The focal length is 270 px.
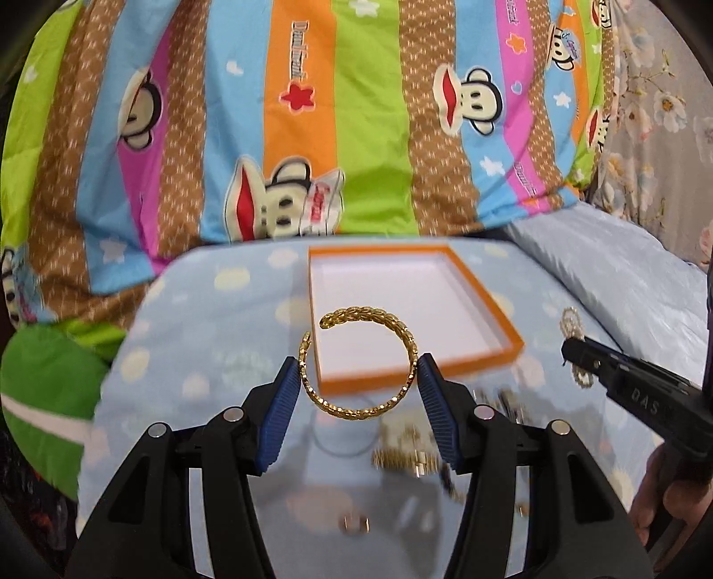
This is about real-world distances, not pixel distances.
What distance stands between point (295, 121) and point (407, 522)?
1.826 feet

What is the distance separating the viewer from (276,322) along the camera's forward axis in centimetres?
29.1

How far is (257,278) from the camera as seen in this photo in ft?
1.154

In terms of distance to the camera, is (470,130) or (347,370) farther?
(470,130)

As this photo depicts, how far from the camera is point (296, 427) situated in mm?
198

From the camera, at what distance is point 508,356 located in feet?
0.787

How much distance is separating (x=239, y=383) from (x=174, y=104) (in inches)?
21.97

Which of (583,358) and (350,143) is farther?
(350,143)

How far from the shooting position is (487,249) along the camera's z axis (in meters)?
0.466

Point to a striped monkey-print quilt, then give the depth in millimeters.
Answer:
[312,134], 430 millimeters

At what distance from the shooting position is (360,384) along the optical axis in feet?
0.711

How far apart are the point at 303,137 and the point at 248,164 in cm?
10.8

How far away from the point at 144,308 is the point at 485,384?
417 millimetres

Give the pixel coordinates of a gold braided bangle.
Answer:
[357, 412]

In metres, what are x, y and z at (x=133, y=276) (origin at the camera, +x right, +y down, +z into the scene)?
(-0.421, -0.025, 0.393)

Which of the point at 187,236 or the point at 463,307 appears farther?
the point at 187,236

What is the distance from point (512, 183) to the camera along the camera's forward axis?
0.542 meters

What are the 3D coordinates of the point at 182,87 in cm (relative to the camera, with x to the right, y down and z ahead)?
(-35.0, -40.8, 35.6)

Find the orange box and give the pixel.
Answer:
[401, 377]

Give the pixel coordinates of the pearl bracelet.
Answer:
(571, 323)

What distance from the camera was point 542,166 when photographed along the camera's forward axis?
573 millimetres

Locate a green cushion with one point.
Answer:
[45, 379]
